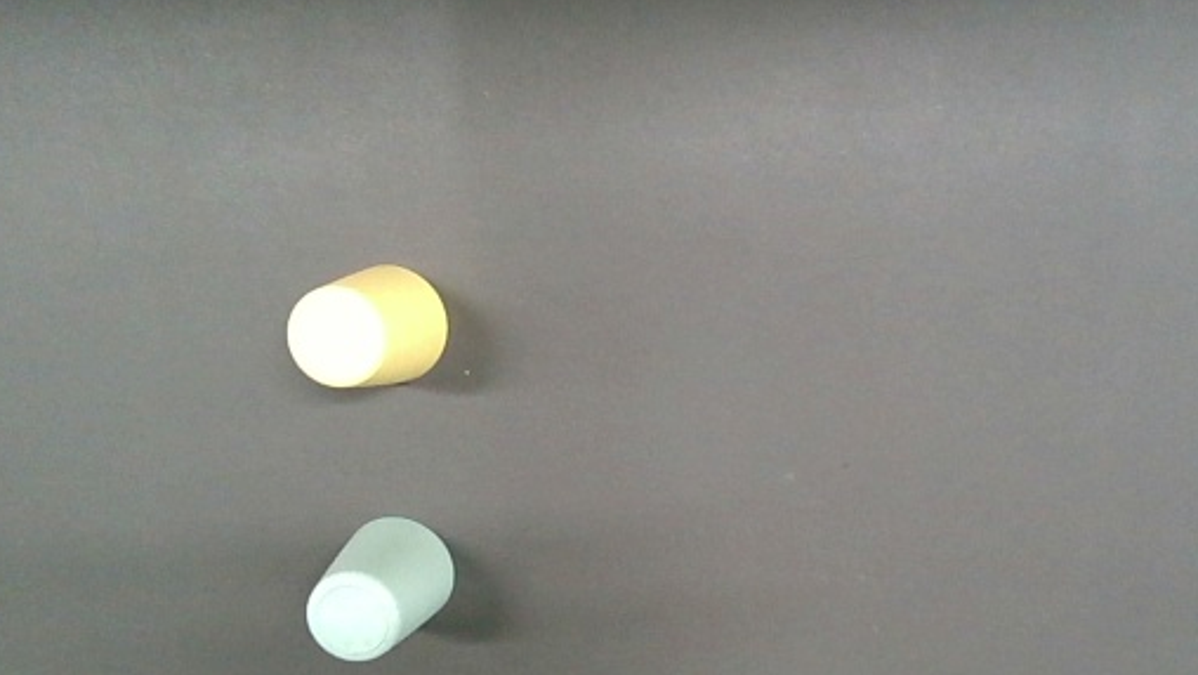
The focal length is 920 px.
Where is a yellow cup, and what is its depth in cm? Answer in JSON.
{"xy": [371, 326], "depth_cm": 50.8}
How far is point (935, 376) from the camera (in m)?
0.595
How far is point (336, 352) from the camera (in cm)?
51.1
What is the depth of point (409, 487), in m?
0.612
